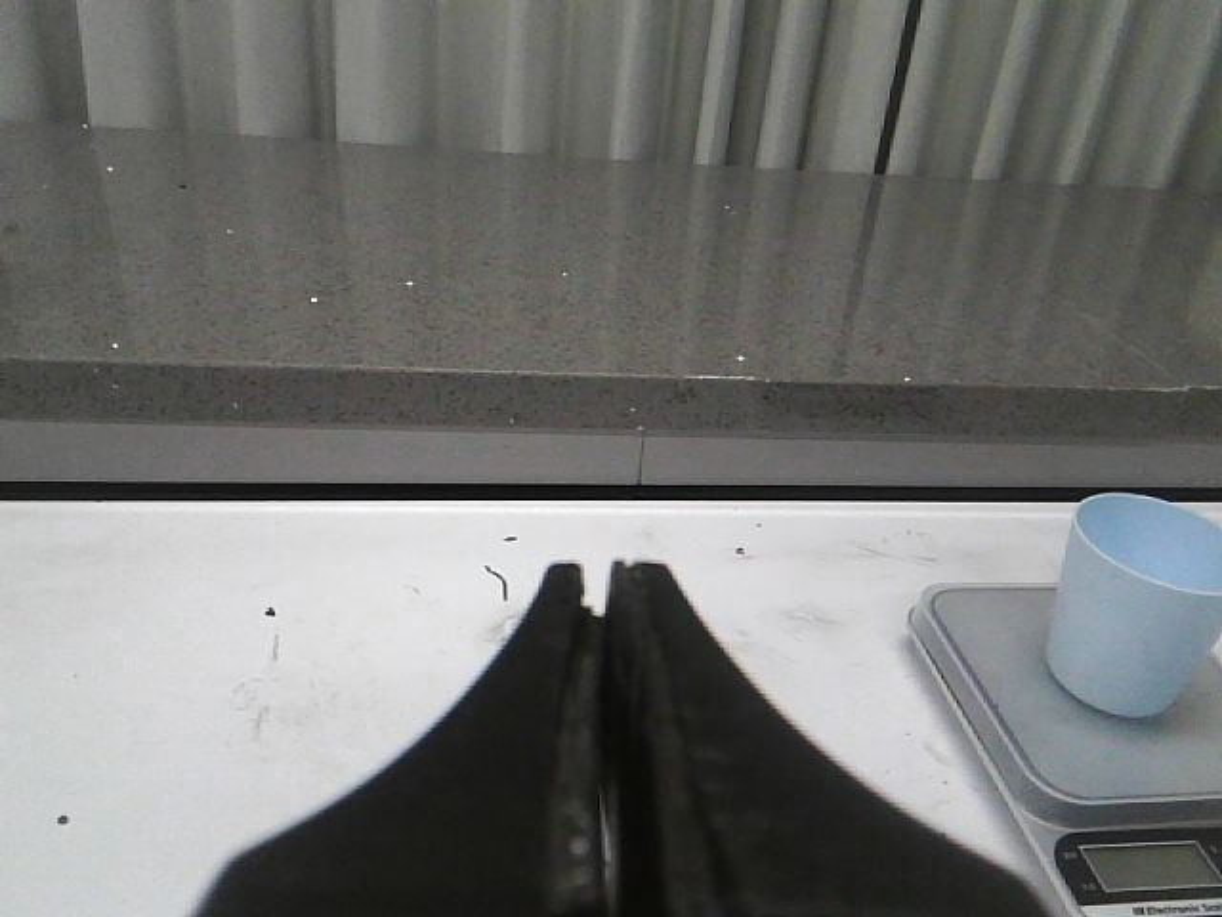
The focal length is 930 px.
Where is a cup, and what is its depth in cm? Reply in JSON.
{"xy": [1135, 629], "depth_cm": 40.6}
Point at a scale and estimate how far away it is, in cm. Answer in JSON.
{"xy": [1114, 797], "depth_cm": 39.7}
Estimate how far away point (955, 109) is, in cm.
116.7
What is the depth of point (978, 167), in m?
1.185
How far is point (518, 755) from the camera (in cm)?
7.4
